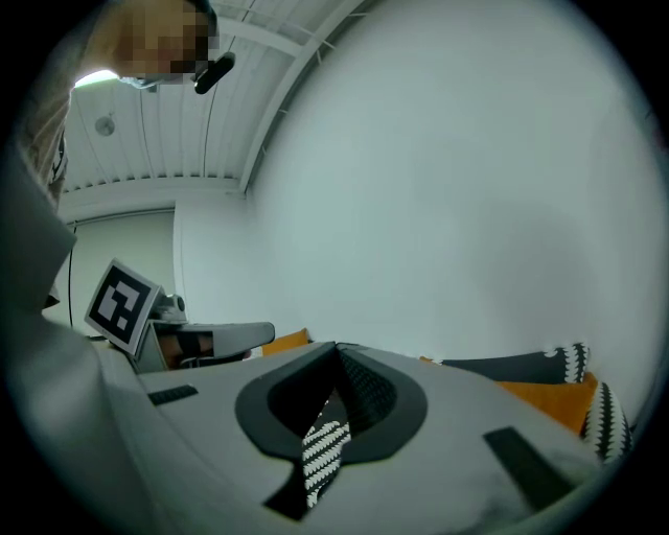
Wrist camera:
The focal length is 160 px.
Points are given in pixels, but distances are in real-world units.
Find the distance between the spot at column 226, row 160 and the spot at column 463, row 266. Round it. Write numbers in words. one hundred one inches
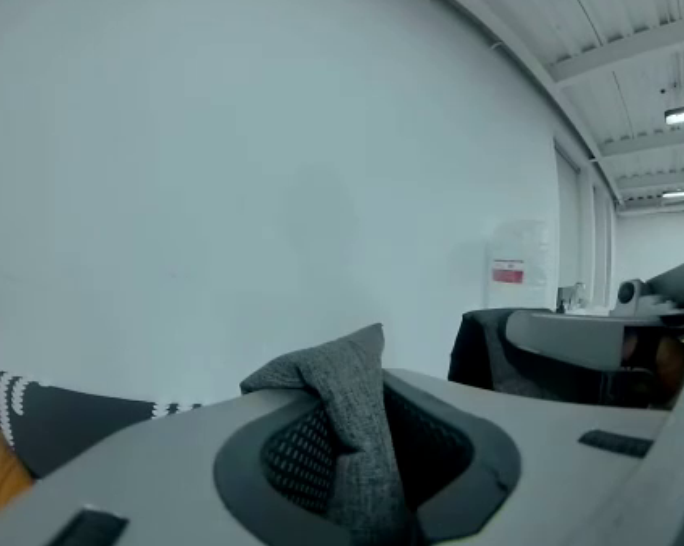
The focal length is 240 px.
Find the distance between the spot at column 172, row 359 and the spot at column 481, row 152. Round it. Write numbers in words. sixty-three inches
